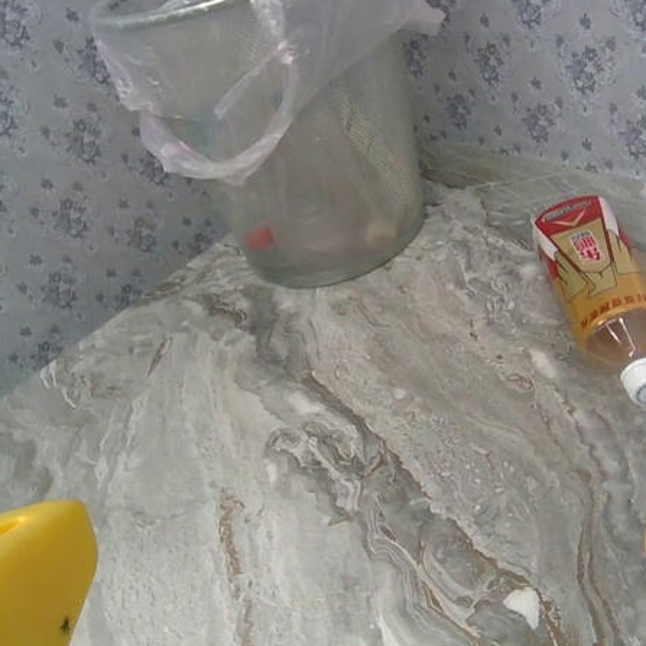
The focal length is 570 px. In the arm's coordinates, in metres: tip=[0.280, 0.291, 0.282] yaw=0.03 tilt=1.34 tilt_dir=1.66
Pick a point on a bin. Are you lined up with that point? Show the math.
Bin: at (305, 135)
Going straight down, the gripper lands: below the picture
Offset right in the picture: about -0.068 m
Offset up in the picture: about 0.387 m
Picture right, in the arm's axes = (cos(yaw), sin(yaw)) = (cos(0.03), sin(0.03)) = (1.000, 0.030)
Picture up, in the arm's axes = (-sin(yaw), cos(yaw)) = (-0.030, 1.000)
Move = offset right * picture right + offset up * picture up = -0.068 * (1.000, 0.030) + 0.387 * (-0.030, 1.000) = (-0.080, 0.385) m
New position = tip + move = (0.280, 0.291) + (-0.080, 0.385) = (0.200, 0.676) m
Length of the move = sqrt((-0.080)^2 + 0.385^2) = 0.393 m
Lined up (within 0.02 m)? 0.393 >= 0.02, so no
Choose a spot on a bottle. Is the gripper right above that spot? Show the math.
Bottle: at (603, 276)
Going straight down, the gripper lands: below the picture
Offset right in the picture: about 0.123 m
Offset up in the picture: about 0.271 m
Picture right, in the arm's axes = (cos(yaw), sin(yaw)) = (cos(0.03), sin(0.03)) = (1.000, 0.030)
Picture up, in the arm's axes = (-sin(yaw), cos(yaw)) = (-0.030, 1.000)
Move = offset right * picture right + offset up * picture up = 0.123 * (1.000, 0.030) + 0.271 * (-0.030, 1.000) = (0.115, 0.275) m
New position = tip + move = (0.280, 0.291) + (0.115, 0.275) = (0.395, 0.566) m
Length of the move = sqrt(0.115^2 + 0.275^2) = 0.298 m
Lined up (within 0.02 m)? 0.298 >= 0.02, so no
